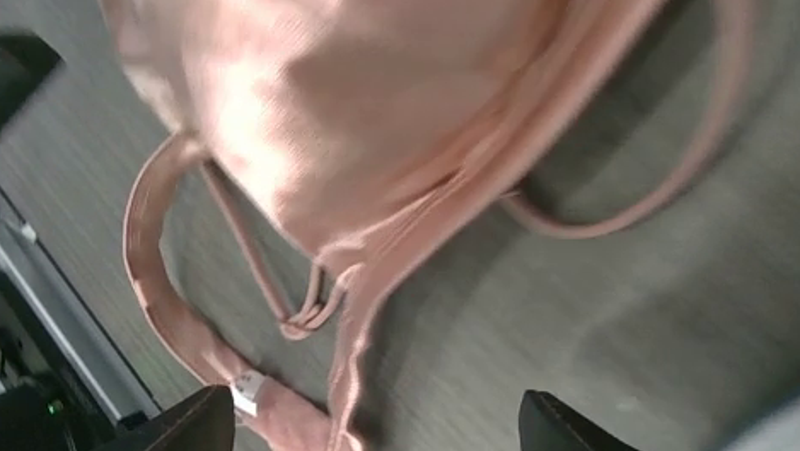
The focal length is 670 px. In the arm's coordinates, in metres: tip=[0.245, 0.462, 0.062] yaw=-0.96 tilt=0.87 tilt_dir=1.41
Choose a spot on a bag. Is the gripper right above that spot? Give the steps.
Bag: at (374, 69)
Where the gripper would land: (482, 348)
Gap right in the image: about -0.003 m
Gap up in the image: about 0.069 m
Image right, in the arm's axes = (cos(yaw), sin(yaw)) = (cos(-0.96), sin(-0.96)) = (0.574, -0.819)
Image up, in the arm's axes = (-sin(yaw), cos(yaw)) = (0.819, 0.574)
Move = gap right * image right + gap up * image up = -0.003 * (0.574, -0.819) + 0.069 * (0.819, 0.574) = (0.055, 0.042) m
Target = tip + move = (0.245, 0.462) + (0.055, 0.042) = (0.300, 0.504) m
Length of the move = sqrt(0.055^2 + 0.042^2) = 0.069 m
Lined up (within 0.02 m)? 0.069 >= 0.02, so no
